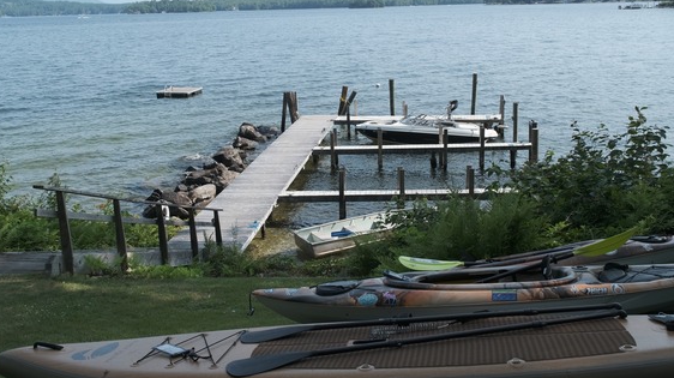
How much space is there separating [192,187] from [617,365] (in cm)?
1996

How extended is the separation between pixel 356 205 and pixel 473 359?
17.3 meters

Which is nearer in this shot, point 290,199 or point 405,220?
point 405,220

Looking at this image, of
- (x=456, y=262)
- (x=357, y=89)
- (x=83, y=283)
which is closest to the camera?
(x=456, y=262)

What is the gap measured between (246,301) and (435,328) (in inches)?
143

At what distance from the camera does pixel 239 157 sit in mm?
29705

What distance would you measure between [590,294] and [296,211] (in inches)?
610

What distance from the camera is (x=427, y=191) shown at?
21472mm

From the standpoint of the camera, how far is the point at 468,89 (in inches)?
1965

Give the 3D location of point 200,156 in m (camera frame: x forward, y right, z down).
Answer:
(30.80, -5.46, -1.30)

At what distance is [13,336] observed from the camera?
26.2 feet

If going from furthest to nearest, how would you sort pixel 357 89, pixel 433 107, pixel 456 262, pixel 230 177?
pixel 357 89, pixel 433 107, pixel 230 177, pixel 456 262

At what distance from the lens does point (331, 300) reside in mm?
7358

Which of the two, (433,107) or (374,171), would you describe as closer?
(374,171)

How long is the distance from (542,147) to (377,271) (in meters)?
22.4

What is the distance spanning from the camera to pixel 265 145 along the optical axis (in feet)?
114

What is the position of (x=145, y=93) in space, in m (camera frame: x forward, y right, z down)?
(53.51, -13.35, -6.70)

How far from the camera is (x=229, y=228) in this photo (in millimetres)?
18233

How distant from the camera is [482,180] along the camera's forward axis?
1034 inches

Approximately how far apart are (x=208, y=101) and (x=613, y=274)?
43841 millimetres

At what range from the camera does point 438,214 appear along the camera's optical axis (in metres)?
11.8

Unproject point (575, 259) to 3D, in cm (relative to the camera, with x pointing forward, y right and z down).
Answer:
(847, 262, 78)

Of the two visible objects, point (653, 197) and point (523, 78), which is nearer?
point (653, 197)
